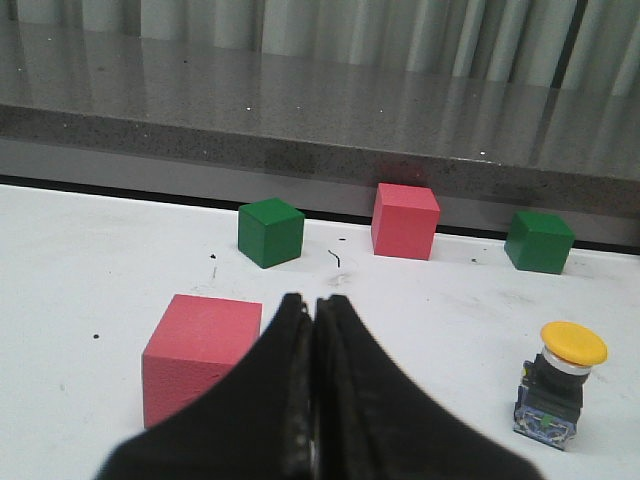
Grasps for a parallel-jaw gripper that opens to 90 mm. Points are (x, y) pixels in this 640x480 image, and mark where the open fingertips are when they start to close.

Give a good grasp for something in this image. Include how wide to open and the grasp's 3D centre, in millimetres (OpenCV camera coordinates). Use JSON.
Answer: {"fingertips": [[513, 351], [610, 397]], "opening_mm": 60, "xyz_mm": [154, 100, 317]}

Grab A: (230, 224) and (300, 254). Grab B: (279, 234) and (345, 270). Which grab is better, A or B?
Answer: A

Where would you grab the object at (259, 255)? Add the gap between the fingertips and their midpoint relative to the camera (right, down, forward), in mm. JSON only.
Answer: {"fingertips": [[227, 243], [317, 241]], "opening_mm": 89, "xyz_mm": [-46, 24, 483]}

